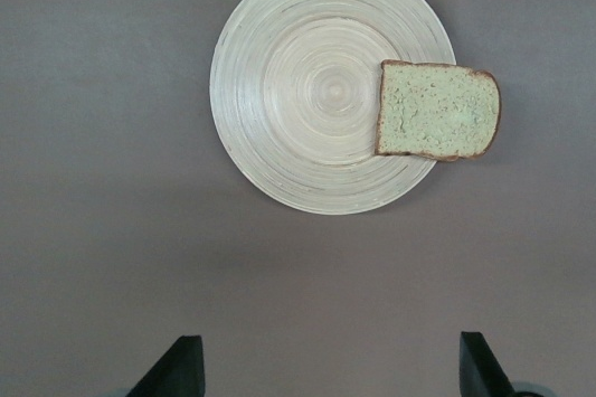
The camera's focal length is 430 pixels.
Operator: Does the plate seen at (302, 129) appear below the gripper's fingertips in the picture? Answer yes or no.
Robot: No.
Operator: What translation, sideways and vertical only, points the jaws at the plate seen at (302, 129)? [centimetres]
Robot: left: 6.5 and up: 9.0
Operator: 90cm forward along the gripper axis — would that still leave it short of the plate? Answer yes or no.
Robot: No.
